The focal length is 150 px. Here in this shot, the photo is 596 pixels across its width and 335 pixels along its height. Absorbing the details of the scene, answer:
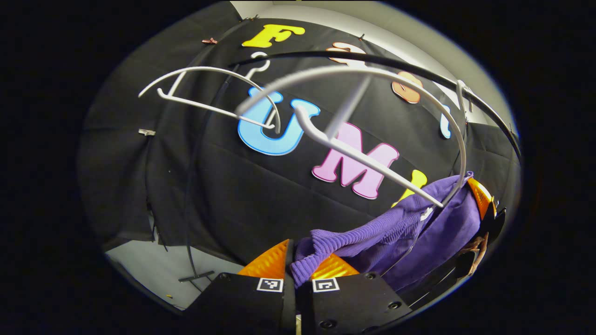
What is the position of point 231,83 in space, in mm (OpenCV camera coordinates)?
(-318, -483, 555)

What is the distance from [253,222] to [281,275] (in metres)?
0.64

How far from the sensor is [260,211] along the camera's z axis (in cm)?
63.3

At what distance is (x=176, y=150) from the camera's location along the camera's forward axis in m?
0.60

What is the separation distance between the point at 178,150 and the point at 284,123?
1.961 feet

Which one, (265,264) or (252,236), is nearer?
(265,264)

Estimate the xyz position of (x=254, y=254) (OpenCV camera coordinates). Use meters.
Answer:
(-0.236, 0.521, 0.682)

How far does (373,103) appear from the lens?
0.55 metres

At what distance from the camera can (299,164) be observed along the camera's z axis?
0.60 m

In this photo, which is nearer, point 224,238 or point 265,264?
point 265,264

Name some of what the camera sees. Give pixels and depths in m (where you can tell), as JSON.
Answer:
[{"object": "white plastic hanger", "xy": [372, 160]}, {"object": "purple ribbed knit garment", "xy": [396, 228], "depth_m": 0.122}, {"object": "thin black rail", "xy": [382, 60]}]

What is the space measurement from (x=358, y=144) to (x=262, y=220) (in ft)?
1.87

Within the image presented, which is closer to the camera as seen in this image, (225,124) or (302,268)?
(302,268)

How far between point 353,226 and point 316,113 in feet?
1.98

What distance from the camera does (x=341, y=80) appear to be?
0.54 metres

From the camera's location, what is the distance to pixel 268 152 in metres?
0.59

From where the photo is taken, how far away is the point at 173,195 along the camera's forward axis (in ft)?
2.14

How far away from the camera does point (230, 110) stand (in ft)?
1.89
